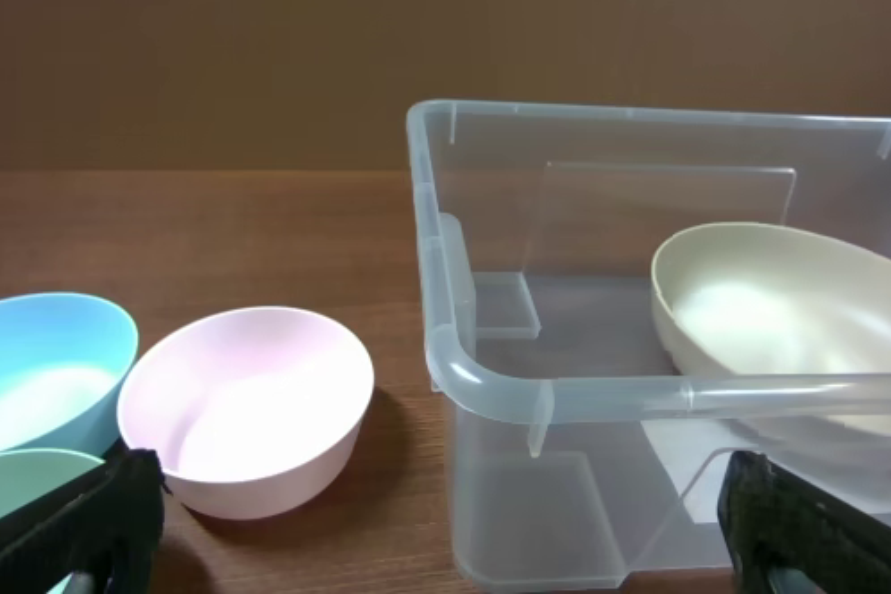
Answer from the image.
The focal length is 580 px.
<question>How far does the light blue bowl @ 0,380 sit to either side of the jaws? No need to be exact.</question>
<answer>The side-to-side move that centers the gripper on the light blue bowl @ 0,380 is 25cm left.</answer>
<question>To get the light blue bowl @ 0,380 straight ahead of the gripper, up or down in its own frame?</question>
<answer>In the tool frame, the vertical direction toward the light blue bowl @ 0,380 is down.</answer>
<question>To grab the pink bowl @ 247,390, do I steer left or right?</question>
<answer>Compared with the jaws, the pink bowl @ 247,390 is off to the left.</answer>
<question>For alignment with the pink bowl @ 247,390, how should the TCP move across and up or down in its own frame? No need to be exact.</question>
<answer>The sideways and vertical offset from the gripper's axis to the pink bowl @ 247,390 is 11cm left and 13cm down.</answer>
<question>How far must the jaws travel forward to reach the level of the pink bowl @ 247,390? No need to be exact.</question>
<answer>Counting only the direction the gripper points, the pink bowl @ 247,390 is ahead of the jaw tips by 20cm.</answer>
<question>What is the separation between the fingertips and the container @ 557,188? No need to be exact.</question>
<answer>Measured at the fingertips, my distance to the container @ 557,188 is 34cm.</answer>
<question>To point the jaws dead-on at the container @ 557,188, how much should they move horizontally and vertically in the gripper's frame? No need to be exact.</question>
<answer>To center the container @ 557,188 on the tool axis, the gripper moves 8cm right and 5cm down.</answer>
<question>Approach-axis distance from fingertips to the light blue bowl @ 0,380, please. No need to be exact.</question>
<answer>Projected onto the approach axis, the distance from the fingertips to the light blue bowl @ 0,380 comes to 20cm.</answer>
